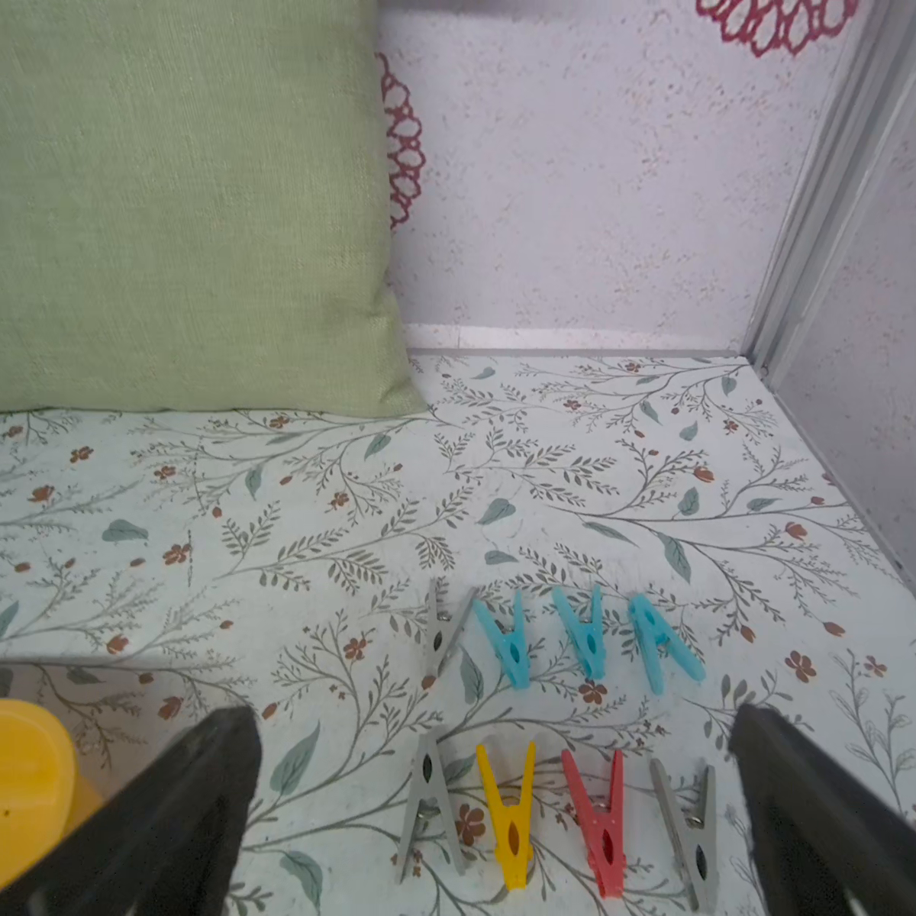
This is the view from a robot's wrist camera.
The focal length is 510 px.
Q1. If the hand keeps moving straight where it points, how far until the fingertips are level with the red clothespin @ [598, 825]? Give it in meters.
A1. Estimated 0.076m.

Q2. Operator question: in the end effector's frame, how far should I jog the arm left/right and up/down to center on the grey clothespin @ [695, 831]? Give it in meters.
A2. Move the gripper 0.092m right and 0.164m down.

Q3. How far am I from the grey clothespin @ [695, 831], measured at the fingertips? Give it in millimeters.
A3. Estimated at 202mm.

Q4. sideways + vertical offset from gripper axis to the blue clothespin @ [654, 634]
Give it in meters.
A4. Go 0.094m right and 0.140m down.

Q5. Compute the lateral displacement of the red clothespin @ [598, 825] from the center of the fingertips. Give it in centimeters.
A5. I'd say 4.7cm right.

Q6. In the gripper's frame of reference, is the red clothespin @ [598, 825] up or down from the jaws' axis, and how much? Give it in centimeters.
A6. Move 16.2cm down.

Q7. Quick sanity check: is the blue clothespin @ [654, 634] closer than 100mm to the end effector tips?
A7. No

